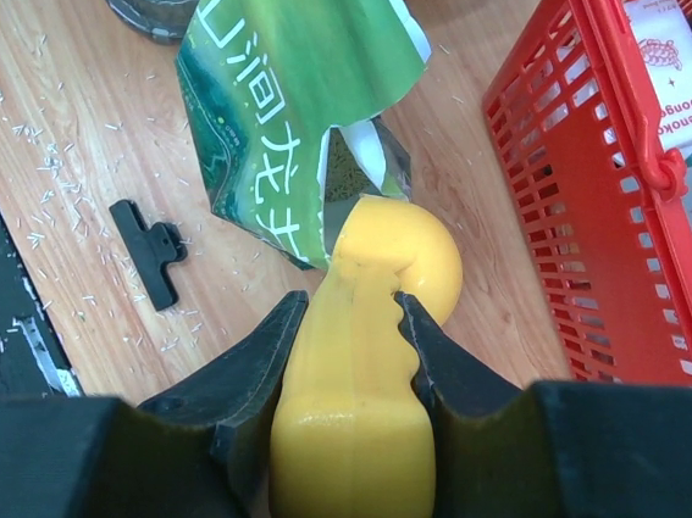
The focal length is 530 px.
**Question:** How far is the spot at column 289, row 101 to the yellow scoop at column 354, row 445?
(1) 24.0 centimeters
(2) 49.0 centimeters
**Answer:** (1) 24.0 centimeters

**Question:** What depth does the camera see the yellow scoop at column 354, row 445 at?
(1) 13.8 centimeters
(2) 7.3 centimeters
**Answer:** (2) 7.3 centimeters

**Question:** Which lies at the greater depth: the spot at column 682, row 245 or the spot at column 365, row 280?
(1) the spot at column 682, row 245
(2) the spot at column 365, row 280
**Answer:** (1) the spot at column 682, row 245

